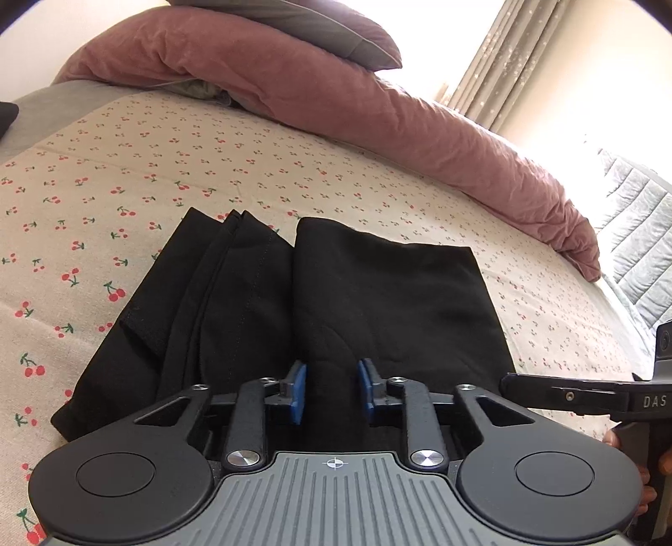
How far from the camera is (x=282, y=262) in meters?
0.19

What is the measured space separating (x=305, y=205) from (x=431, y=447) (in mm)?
272

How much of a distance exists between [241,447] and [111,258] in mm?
187

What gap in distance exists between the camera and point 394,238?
330 mm

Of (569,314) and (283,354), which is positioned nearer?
(283,354)

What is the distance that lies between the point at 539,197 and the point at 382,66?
574mm

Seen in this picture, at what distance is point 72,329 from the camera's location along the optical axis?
133 mm

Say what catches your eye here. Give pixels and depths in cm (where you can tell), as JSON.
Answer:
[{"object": "long pink pillow", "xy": [336, 97], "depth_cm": 49.5}, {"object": "black pants", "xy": [378, 294], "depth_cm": 20.9}, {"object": "grey pillow", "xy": [328, 30], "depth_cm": 49.2}, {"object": "cherry-print bed sheet", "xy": [125, 159], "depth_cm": 23.7}, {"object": "grey quilt", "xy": [630, 234]}]

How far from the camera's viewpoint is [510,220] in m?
0.77

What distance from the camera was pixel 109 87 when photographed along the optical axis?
356 mm

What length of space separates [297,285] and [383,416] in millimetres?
101

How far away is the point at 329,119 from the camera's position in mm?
521

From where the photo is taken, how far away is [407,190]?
0.50 metres

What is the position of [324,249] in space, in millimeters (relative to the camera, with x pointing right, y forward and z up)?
(-9, 203, 26)

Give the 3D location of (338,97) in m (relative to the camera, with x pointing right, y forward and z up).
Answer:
(0.001, 0.495, 0.351)

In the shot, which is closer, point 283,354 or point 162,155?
point 283,354

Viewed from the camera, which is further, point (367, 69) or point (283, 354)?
point (367, 69)

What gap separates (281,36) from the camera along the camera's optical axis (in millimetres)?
439
